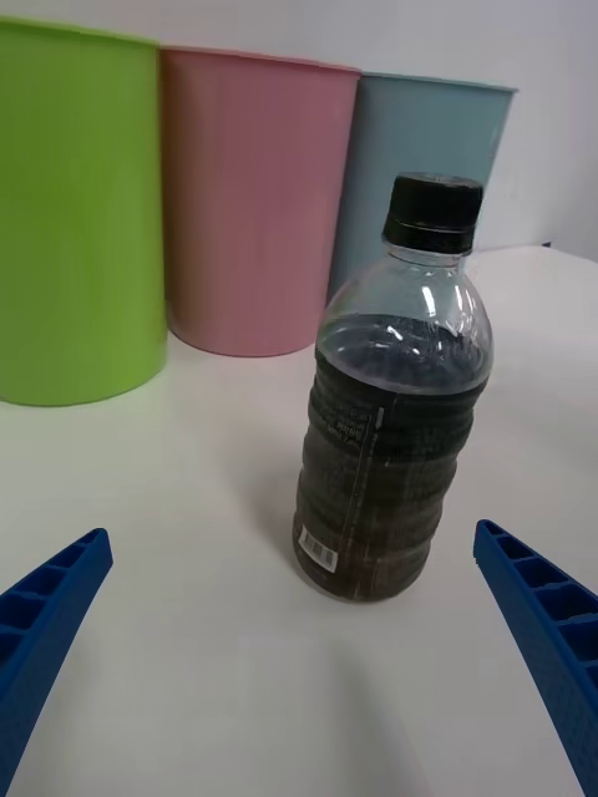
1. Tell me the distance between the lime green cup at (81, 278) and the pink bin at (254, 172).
About 5.6 inches
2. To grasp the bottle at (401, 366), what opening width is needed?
About 2.4 inches
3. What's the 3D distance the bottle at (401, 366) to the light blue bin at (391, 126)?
About 12.5 inches
